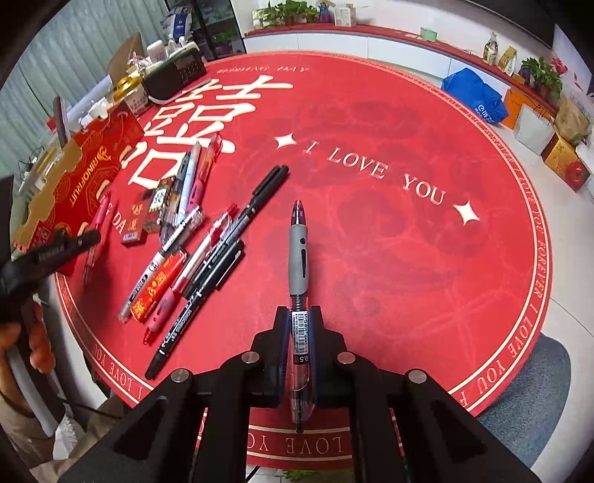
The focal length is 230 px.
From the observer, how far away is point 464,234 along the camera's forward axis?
0.504ft

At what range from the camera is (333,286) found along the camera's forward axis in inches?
6.06

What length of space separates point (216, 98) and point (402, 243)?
0.378 meters

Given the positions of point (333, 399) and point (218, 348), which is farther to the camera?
point (218, 348)

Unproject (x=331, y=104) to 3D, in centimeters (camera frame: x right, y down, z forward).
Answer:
(4.2, -19.3, 24.9)

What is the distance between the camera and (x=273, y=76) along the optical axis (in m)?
0.319

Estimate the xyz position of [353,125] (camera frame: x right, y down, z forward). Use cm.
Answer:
(6.1, -14.5, 22.4)

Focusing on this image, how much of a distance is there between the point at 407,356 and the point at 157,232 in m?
0.243

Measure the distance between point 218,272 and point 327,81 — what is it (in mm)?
327

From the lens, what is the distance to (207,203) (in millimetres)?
203

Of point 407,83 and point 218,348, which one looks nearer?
point 218,348

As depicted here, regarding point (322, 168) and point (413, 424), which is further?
point (322, 168)

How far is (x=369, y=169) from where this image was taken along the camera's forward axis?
0.193 meters

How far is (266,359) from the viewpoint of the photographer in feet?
0.250

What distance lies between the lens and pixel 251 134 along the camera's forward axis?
24.0 centimetres

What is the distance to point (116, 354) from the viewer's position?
0.152 m

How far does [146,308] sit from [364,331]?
0.173 m

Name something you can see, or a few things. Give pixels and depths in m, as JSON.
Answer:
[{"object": "large white character", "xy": [221, 113], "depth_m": 0.280}]
